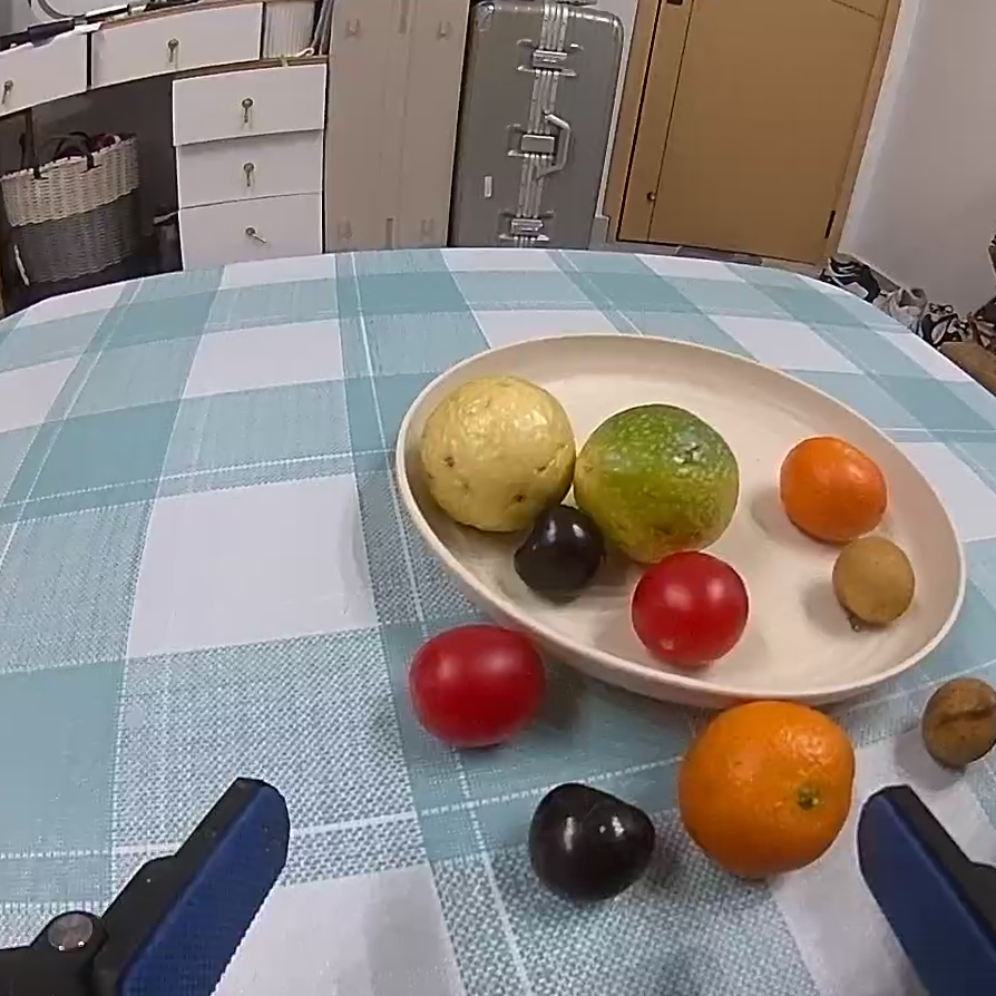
- Find the depth of the dark plum located at <558, 554>.
- 18.8 cm
- Which is at less depth: the red tomato located at <689, 609> or the cream oval plate located at <931, 543>?
- the red tomato
- In terms of depth, which comes first from the camera: the brown longan located at <962, 721> or the door located at <770, 58>?
- the brown longan
- How far off is the green fruit located at <658, 484> from the brown longan located at <962, 721>?
- 10.8 cm
